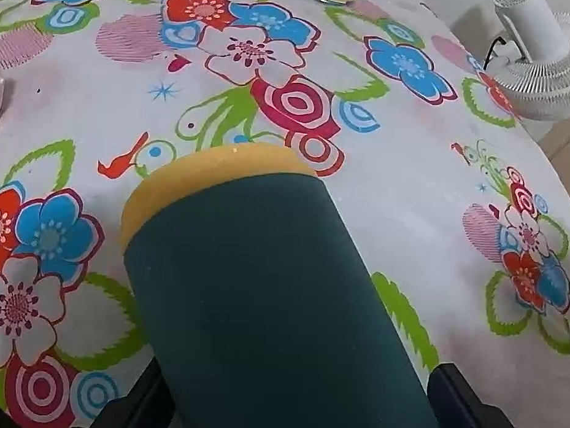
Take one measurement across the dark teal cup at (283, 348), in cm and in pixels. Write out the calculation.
True size ~ 5.9 cm
Edge pixels: (174, 399), (381, 303)
Size in the image = sqrt((381 - 174)**2 + (399 - 303)**2) = 228 px
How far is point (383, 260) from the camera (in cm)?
16.7
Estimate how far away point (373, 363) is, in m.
0.085
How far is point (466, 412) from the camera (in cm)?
8.4
